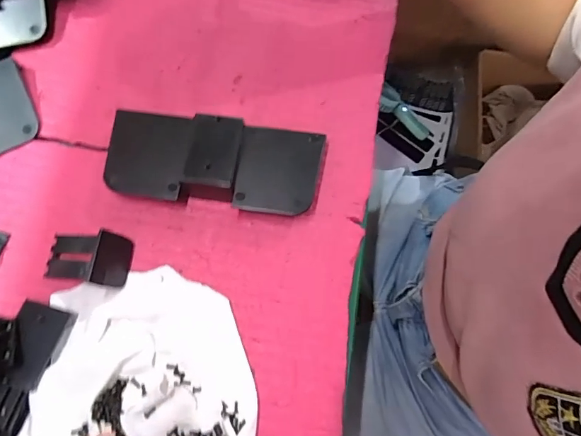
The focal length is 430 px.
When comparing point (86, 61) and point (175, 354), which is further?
point (86, 61)

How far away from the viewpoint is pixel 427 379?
0.447 meters

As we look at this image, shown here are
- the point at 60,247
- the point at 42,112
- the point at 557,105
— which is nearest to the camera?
the point at 557,105

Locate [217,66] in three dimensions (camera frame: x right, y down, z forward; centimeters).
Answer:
(-6.4, -13.3, 37.3)

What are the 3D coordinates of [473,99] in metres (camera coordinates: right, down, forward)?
(0.431, -0.278, 1.004)

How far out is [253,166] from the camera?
0.326 m

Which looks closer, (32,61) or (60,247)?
(60,247)

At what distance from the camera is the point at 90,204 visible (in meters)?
0.338

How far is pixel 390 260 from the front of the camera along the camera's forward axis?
525 millimetres

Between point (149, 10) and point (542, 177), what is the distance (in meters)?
0.349

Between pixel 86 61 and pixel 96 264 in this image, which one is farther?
pixel 86 61

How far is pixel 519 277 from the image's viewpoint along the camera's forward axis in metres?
0.272

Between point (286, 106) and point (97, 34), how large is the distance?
0.180 m

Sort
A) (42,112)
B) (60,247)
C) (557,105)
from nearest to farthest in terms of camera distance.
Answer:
(557,105)
(60,247)
(42,112)

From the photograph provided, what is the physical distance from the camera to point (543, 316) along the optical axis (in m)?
0.251

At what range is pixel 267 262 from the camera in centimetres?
32.7

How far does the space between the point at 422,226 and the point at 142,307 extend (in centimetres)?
31.7

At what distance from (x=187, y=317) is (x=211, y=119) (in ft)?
0.492

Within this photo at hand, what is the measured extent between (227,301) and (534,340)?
0.665 ft

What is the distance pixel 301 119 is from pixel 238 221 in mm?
103

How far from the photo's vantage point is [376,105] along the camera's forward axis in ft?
1.202

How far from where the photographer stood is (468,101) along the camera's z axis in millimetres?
1007

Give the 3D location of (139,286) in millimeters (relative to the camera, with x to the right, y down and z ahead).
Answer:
(-113, 51, 318)
